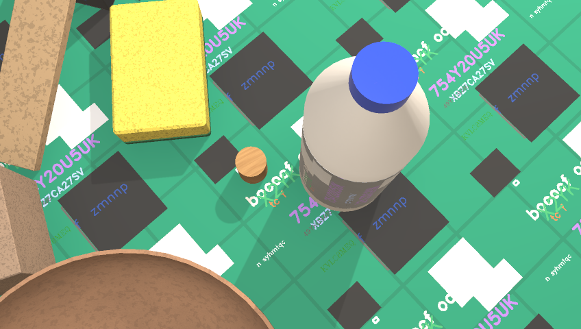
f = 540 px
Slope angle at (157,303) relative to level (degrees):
46
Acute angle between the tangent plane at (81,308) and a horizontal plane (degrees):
53
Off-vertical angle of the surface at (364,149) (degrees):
30
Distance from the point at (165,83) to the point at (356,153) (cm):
19
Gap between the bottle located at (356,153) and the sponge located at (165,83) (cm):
7
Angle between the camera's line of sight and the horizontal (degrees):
77
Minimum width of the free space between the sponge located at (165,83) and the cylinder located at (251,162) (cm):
3
